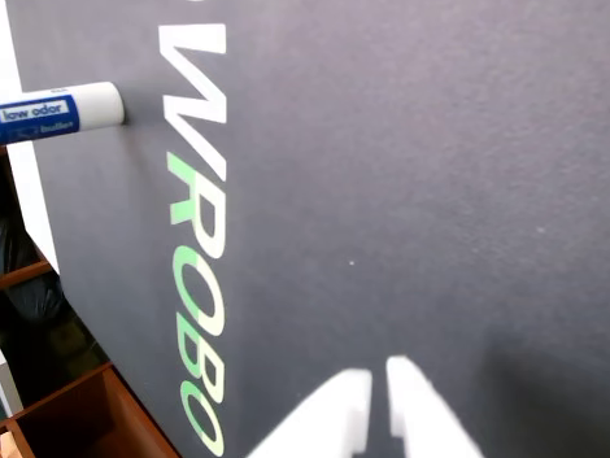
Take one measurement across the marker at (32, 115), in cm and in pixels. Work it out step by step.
Real size ≈ 1.7 cm
Opposite edges: (29, 92), (37, 140)
Size in the image = √((37 − 29)² + (140 − 92)²) = 49 px
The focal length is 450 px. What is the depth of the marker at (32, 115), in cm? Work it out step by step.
Distance from the camera = focal length × real size ÷ size in the image = 450 × 1.7 ÷ 49 = 15.6 cm
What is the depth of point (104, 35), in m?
0.181
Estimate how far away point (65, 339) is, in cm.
214.5
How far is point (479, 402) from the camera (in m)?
0.100
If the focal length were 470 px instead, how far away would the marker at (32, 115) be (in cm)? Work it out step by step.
Distance from the camera = focal length × real size ÷ size in the image = 470 × 1.7 ÷ 49 = 16.3 cm
